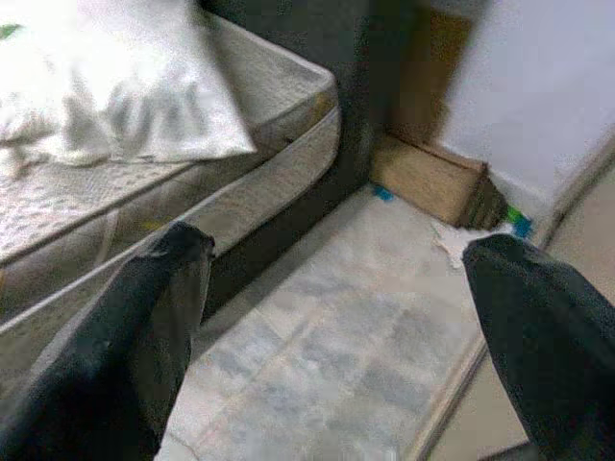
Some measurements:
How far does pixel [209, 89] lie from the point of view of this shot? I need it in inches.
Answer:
Close to 21 inches.
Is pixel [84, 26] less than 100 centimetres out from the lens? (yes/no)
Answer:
Yes
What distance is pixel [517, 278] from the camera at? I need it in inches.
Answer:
About 3 inches.
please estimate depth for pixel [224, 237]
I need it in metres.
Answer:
It's roughly 0.70 metres from the lens.
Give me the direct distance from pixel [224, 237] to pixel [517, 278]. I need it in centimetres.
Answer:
Looks like 65 centimetres.
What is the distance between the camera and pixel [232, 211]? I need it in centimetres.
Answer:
It's roughly 68 centimetres from the lens.
